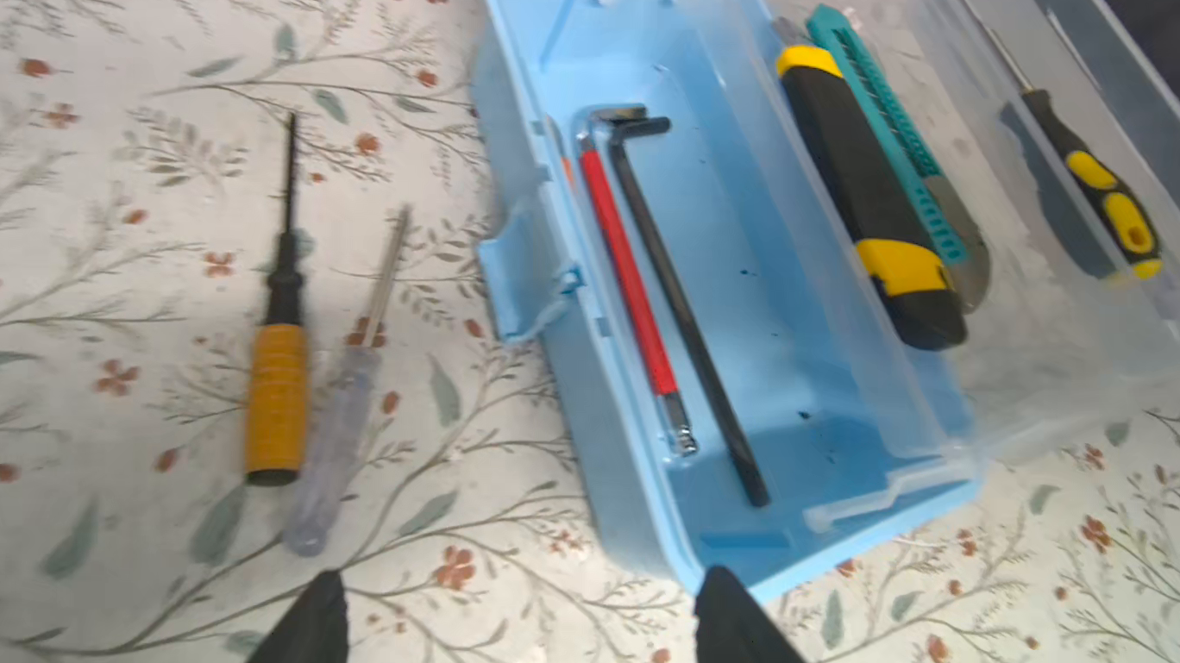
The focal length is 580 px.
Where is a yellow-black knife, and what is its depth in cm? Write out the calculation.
Pixel: (865, 203)
Edges: (782, 18), (945, 348)
Apparent size = √((945 - 782)² + (348 - 18)²) = 368 px
True size ≈ 16.3 cm
Depth = focal length · true size / apparent size = 580 · 16.3 / 368 = 25.7 cm
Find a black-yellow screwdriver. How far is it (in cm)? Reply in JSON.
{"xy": [1098, 183], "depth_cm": 22.7}
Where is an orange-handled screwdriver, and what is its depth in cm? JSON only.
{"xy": [276, 398], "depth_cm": 21.5}
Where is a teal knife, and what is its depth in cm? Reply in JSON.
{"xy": [893, 112], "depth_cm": 28.5}
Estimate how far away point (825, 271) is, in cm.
24.3
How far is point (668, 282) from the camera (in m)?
0.303
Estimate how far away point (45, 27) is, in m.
0.265
